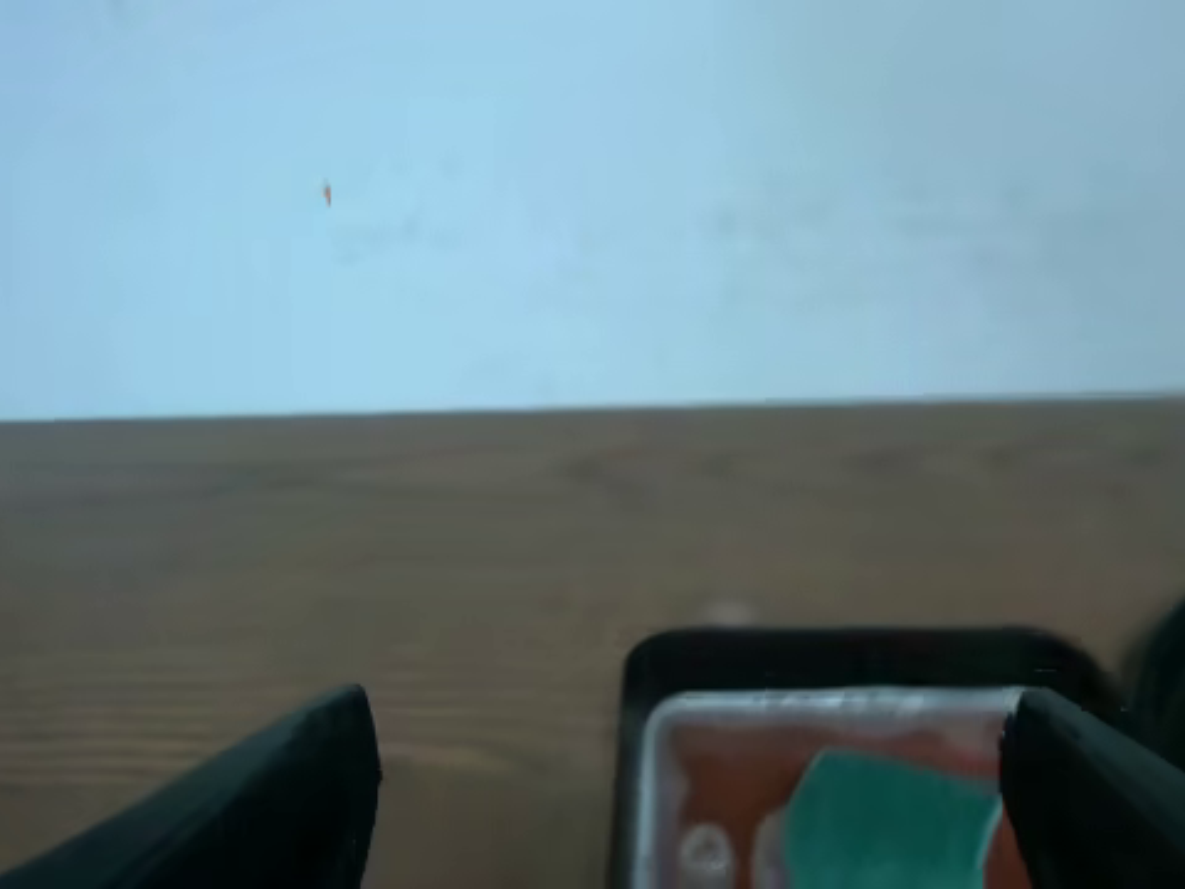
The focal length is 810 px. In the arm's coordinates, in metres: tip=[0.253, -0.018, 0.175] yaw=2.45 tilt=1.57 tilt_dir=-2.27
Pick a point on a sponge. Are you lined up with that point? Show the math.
Sponge: pixel (885, 828)
Going straight down, the gripper lands: below the image
Gap right in the image ~ 0.064 m
Gap up in the image ~ 0.105 m
Image right, in the arm's axes = (cos(yaw), sin(yaw)) = (cos(2.45), sin(2.45)) = (-0.770, 0.638)
Image up, in the arm's axes = (-sin(yaw), cos(yaw)) = (-0.638, -0.770)
Move = gap right * image right + gap up * image up = 0.064 * (-0.770, 0.638) + 0.105 * (-0.638, -0.770) = (-0.116, -0.040) m
New position = tip + move = (0.253, -0.018) + (-0.116, -0.040) = (0.137, -0.058) m
Distance to move = sqrt((-0.116)**2 + (-0.040)**2) = 0.123 m
Lined up (within 0.02 m)? 0.123 >= 0.02, so no
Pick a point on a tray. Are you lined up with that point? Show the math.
Tray: pixel (860, 663)
Going straight down, the gripper lands: below the image
Gap right in the image ~ 0.073 m
Gap up in the image ~ 0.190 m
Image right, in the arm's axes = (cos(yaw), sin(yaw)) = (cos(2.45), sin(2.45)) = (-0.770, 0.638)
Image up, in the arm's axes = (-sin(yaw), cos(yaw)) = (-0.638, -0.770)
Move = gap right * image right + gap up * image up = 0.073 * (-0.770, 0.638) + 0.190 * (-0.638, -0.770) = (-0.177, -0.100) m
New position = tip + move = (0.253, -0.018) + (-0.177, -0.100) = (0.076, -0.118) m
Distance to move = sqrt((-0.177)**2 + (-0.100)**2) = 0.203 m
Lined up (within 0.02 m)? 0.203 >= 0.02, so no
